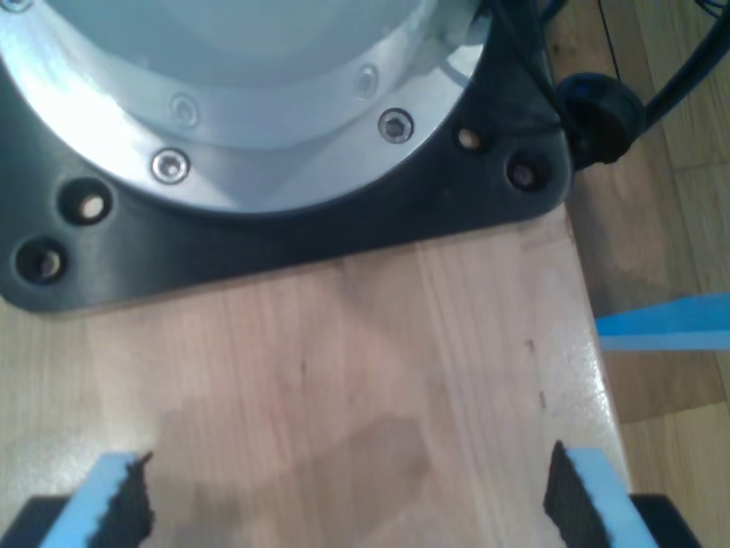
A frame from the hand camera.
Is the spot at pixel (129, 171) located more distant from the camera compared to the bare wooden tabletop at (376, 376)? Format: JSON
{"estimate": false}
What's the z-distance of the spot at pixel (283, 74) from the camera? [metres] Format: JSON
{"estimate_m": 0.100}
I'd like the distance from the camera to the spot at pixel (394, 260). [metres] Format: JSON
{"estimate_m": 0.186}
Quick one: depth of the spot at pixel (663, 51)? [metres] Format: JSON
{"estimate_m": 1.087}
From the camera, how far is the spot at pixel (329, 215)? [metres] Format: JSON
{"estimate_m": 0.161}
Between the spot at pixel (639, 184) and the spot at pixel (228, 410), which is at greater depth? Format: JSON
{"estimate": "spot at pixel (639, 184)"}
